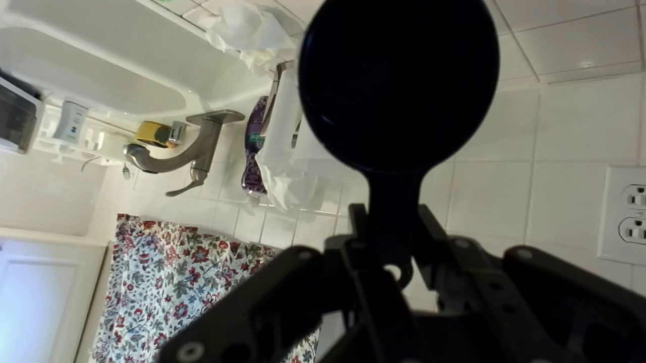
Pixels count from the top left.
I need to know which of the sink faucet and point (456, 253) is farther from the camera. Answer in a sentence. Not visible? Then just say "absent". Of the sink faucet and point (456, 253), the camera is farther from the sink faucet.
Find the black round scoop and give the pixel. Not visible? Then just say "absent". (398, 85)
